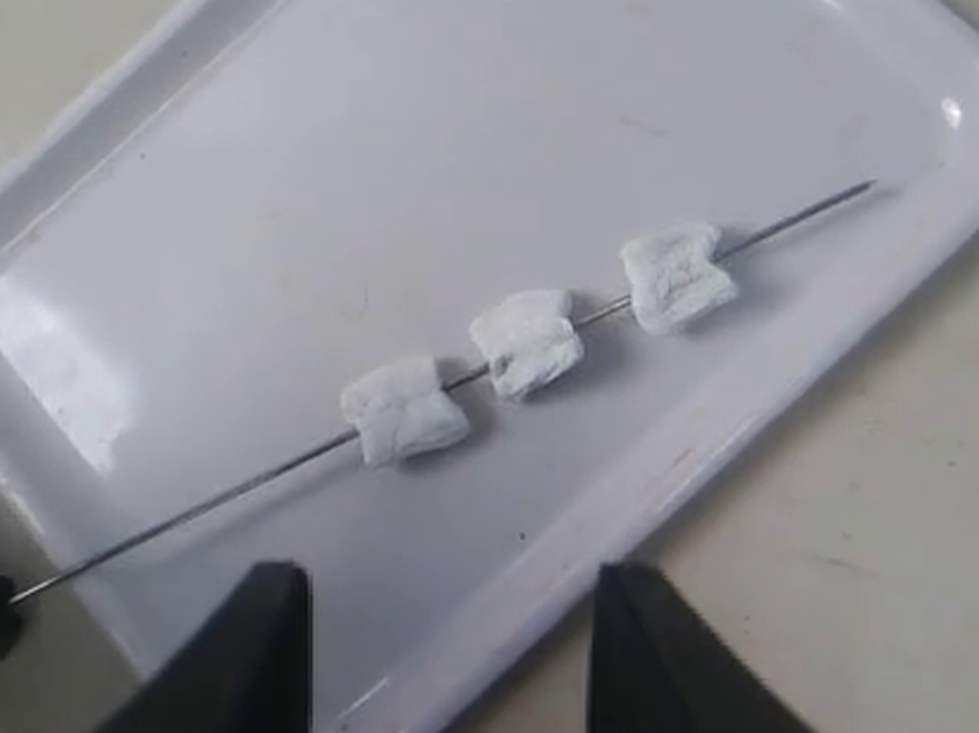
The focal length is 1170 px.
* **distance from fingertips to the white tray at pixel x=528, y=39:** 22.9 centimetres
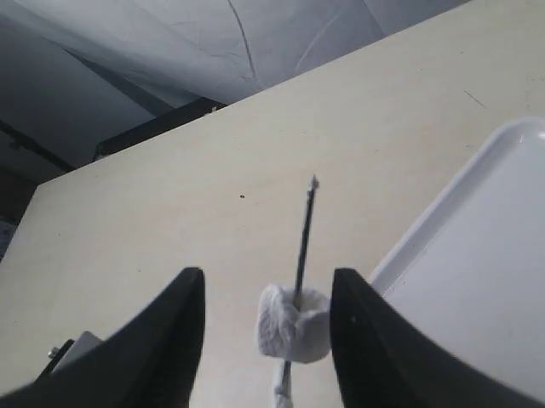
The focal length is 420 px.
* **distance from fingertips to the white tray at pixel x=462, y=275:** 24.6 centimetres
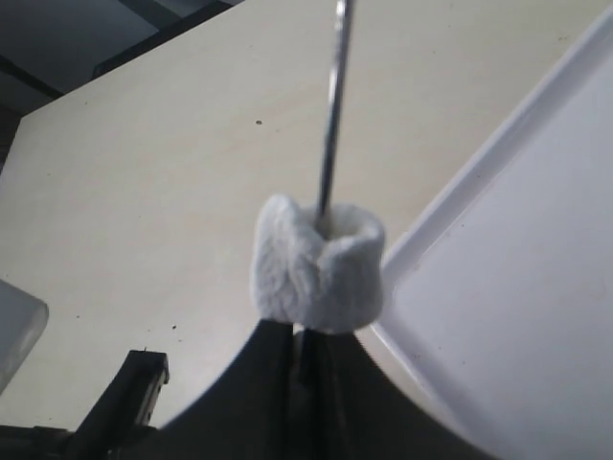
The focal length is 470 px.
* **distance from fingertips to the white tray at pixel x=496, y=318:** 18.0 centimetres
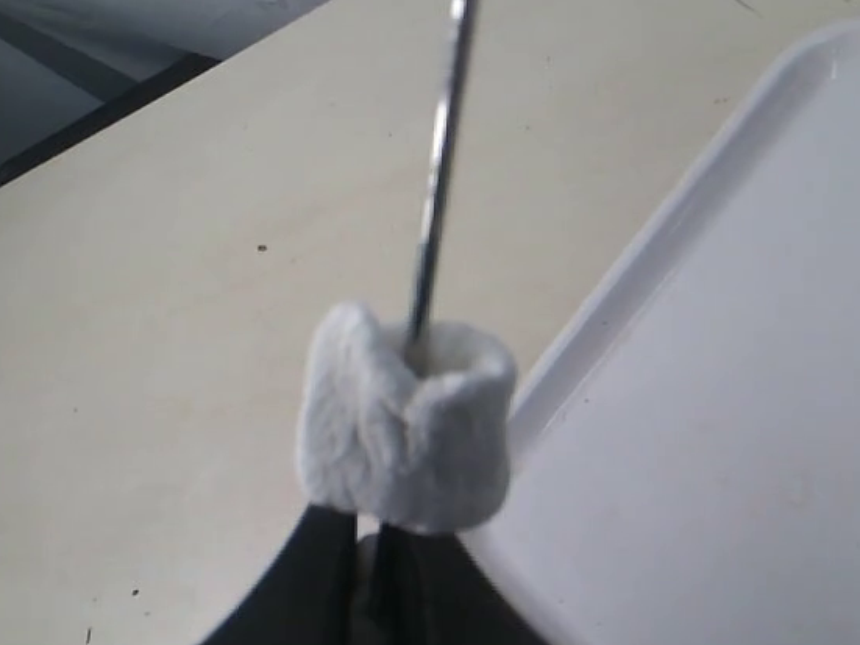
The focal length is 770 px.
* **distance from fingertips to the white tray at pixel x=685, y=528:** 18.0 centimetres
